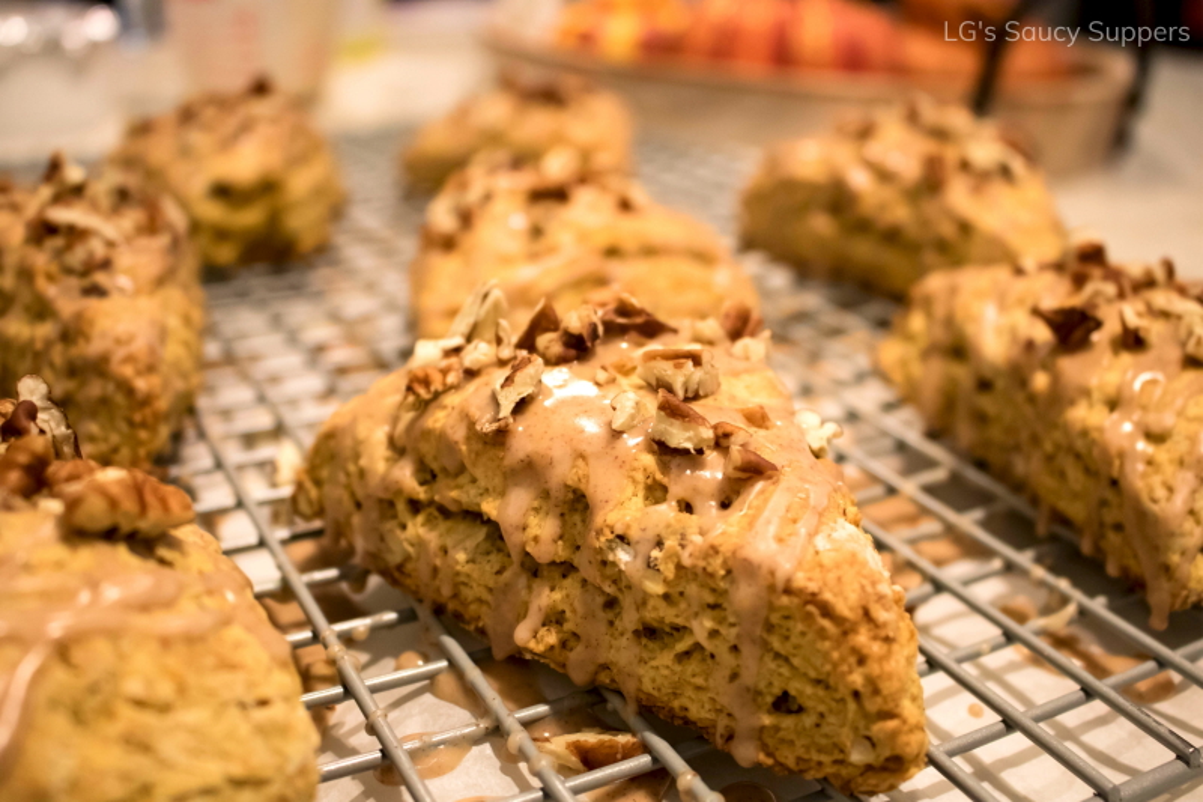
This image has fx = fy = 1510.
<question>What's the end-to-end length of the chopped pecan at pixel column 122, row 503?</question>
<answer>1.9 centimetres</answer>
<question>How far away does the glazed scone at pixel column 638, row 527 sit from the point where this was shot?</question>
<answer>22.6 centimetres</answer>
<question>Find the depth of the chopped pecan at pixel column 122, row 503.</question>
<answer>20.6 centimetres</answer>
